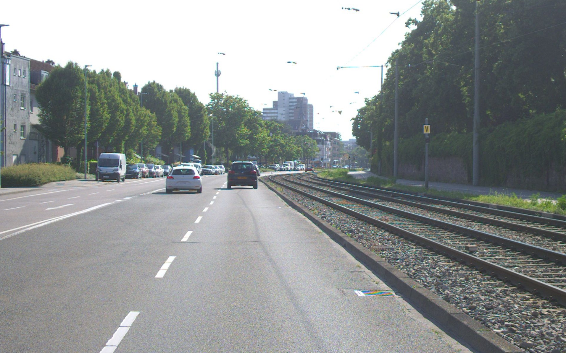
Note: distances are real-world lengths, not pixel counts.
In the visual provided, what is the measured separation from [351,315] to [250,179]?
4917 cm

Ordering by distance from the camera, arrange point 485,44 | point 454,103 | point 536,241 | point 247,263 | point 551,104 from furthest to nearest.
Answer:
point 454,103
point 485,44
point 551,104
point 536,241
point 247,263

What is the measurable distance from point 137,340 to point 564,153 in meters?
38.5

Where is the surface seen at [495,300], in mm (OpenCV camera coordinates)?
(2257, 1316, 10781)

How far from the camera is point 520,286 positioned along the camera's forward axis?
13.0 meters

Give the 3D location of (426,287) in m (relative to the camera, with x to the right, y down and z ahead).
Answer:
(1.67, 1.28, 11.76)

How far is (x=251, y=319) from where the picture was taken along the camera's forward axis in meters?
9.87

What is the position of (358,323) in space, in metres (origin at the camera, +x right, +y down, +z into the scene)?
(0.72, 1.40, 9.75)

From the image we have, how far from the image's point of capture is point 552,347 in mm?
8062

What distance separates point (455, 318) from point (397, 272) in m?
3.62

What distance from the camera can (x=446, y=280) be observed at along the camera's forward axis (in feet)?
42.0

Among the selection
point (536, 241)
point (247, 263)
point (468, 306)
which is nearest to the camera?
point (468, 306)

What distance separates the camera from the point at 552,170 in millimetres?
46921

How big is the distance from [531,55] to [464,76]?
13.9 m

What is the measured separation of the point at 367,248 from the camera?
664 inches

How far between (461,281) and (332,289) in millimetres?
1661

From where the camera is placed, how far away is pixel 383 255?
15640 mm

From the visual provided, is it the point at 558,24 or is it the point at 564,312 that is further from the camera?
the point at 558,24

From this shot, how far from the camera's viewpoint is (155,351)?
831 cm

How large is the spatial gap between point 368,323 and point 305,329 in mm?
795

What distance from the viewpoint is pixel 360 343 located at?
335 inches

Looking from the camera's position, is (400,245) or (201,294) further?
(400,245)

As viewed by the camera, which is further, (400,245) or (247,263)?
(400,245)
